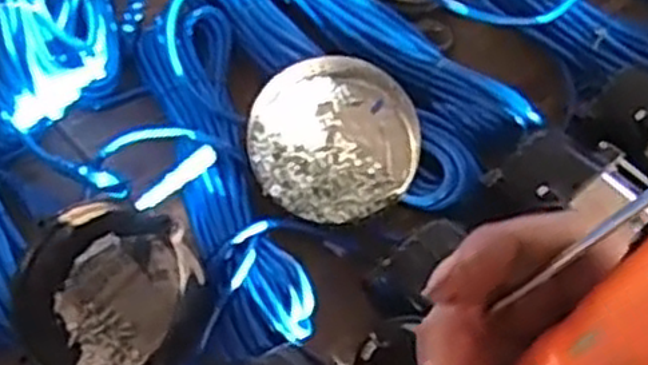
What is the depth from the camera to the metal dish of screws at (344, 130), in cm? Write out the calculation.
Edge pixels: (245, 140), (421, 140)
True size parallel to the image plane ≈ 14.0 cm
Size in the image = 421 − 245 = 176 px
Focal length ≈ 900 px
Depth = focal length × true size / size in the image = 900 × 14.0 / 176 = 71.6 cm
